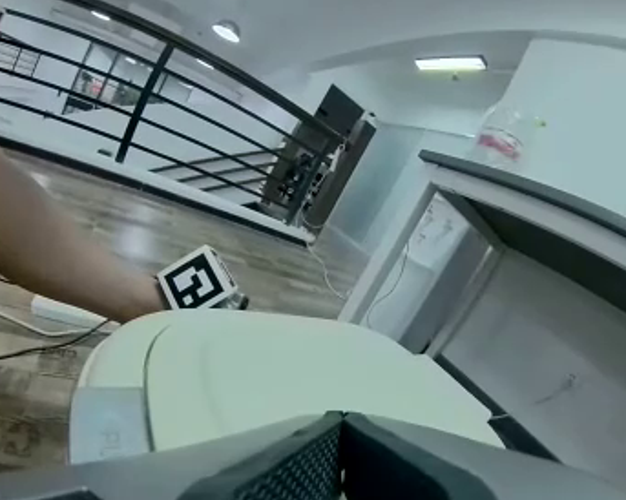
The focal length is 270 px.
Of the spot at (327, 252) and the dark railing at (119, 66), the camera is farther from the spot at (327, 252).
The distance between the camera and the spot at (460, 261) comes out to 1.08 m.
As far as I can tell, the spot at (400, 130) is 4.64 m from the camera.
The range from the camera to the spot at (314, 424) is 0.09 m.
